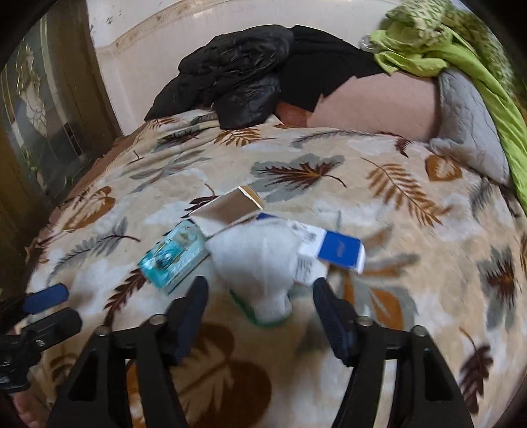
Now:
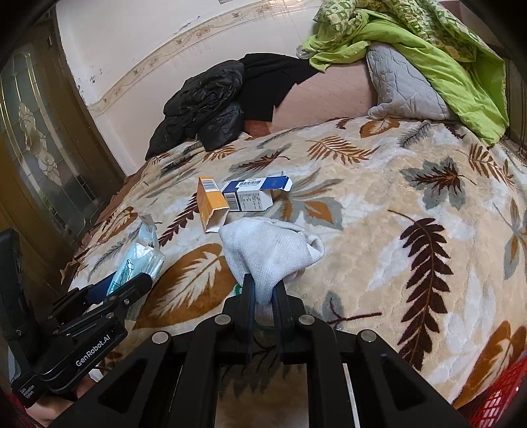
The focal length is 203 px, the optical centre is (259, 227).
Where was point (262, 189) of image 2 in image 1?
[320, 258]
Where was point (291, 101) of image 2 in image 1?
[342, 95]
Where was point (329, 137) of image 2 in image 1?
[391, 164]
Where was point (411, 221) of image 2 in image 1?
[472, 347]
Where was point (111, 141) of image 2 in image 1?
[113, 90]
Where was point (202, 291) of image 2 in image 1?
[203, 413]
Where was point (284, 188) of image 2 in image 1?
[354, 267]
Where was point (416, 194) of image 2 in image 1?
[483, 304]
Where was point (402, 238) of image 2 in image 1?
[460, 372]
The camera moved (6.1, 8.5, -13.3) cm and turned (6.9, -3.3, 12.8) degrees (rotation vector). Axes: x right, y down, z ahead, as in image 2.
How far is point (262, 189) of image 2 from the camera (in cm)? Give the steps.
Match in image 1: (320, 258)
Lens distortion: small
Corrected for the turn = (320, 258) rotated by (-6.9, 3.3, -12.8) degrees = (343, 268)
Disparity in x = 343 − 262 = 81 px
Pixels from centre = 343 − 259 = 84 px
Depth = (focal length × move right − pixels from centre × move ahead) ÷ disparity = (203 × 6.1 − 84 × (-13.3)) ÷ 81 = (1238.3 − (-1117.2)) ÷ 81 = 2355.5 ÷ 81 = 29.1 cm
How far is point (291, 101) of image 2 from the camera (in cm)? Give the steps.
Match in image 1: (342, 95)
Lens distortion: too large to triangulate
Estimated depth ≈ 56.2 cm
